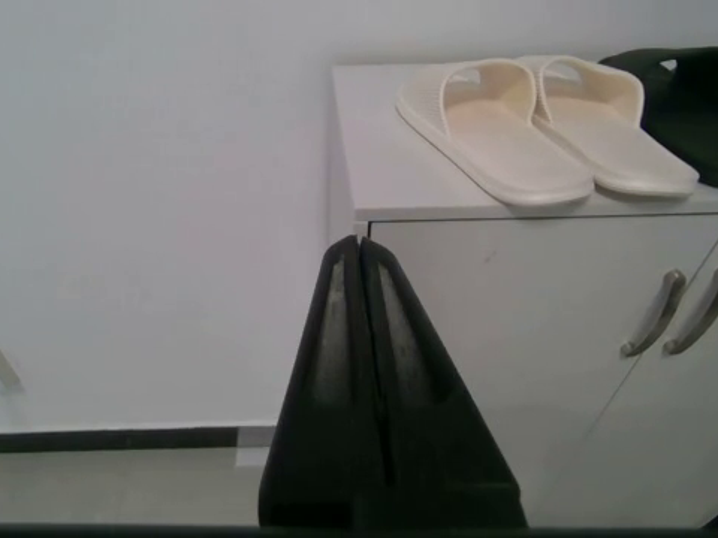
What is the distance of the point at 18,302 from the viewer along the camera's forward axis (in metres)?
0.594

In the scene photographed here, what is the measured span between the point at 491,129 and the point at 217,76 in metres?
0.278

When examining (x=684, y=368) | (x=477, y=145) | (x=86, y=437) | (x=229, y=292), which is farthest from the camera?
(x=86, y=437)

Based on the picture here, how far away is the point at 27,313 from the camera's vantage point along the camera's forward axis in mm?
606

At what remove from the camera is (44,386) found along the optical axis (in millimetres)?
698

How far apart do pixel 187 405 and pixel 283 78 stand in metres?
0.540

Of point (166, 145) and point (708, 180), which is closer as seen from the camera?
point (708, 180)

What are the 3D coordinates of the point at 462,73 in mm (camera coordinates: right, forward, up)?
(67, 333, 130)

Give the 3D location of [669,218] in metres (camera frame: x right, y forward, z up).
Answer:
(0.186, 0.311, 0.030)

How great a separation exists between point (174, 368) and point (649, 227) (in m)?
0.622

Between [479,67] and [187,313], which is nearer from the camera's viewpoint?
[479,67]

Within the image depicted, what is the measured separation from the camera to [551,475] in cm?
51.9

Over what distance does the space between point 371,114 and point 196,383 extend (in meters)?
0.533

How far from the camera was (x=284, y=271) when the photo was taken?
2.005 feet

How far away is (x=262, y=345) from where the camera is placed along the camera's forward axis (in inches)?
27.23

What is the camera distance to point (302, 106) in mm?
489

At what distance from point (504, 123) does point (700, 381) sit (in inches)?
11.26

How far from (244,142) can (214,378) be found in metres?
0.388

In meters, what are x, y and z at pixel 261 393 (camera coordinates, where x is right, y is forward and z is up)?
(-0.159, 0.764, -0.198)

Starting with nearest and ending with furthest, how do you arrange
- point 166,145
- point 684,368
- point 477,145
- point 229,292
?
1. point 477,145
2. point 684,368
3. point 166,145
4. point 229,292

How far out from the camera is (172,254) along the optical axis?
0.577m

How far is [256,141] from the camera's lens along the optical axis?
504 mm
